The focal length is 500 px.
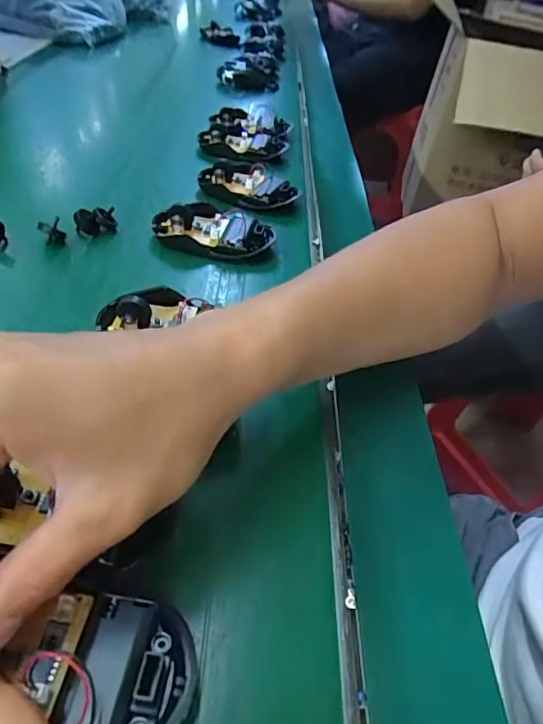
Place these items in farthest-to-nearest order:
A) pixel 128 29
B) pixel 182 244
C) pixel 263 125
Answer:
pixel 128 29, pixel 263 125, pixel 182 244

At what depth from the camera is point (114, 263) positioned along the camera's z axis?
0.381 meters

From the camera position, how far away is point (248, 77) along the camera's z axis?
28.59 inches

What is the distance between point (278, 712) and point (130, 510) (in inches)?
4.56

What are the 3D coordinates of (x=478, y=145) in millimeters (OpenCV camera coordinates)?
(401, -419, 970)

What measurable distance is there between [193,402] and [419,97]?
1.915 metres

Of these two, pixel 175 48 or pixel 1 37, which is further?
pixel 175 48

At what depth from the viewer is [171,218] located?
0.395 metres

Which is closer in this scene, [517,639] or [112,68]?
[517,639]

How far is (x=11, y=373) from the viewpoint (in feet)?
0.462

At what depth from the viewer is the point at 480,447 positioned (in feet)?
4.183

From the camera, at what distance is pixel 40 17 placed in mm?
833

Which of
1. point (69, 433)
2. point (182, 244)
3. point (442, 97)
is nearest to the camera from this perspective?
point (69, 433)

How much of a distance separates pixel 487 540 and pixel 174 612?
322 mm

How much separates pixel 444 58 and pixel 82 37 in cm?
75.3

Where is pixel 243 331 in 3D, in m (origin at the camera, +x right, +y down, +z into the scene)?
(-0.011, -0.012, 0.190)

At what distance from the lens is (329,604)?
0.774 ft

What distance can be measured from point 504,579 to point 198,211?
14.36 inches

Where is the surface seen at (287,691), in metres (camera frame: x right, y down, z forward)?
(0.007, 0.137, 0.209)

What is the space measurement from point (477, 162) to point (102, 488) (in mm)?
1074

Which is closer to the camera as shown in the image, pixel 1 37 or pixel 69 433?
pixel 69 433

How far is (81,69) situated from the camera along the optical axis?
0.874 meters

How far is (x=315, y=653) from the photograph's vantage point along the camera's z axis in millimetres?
222
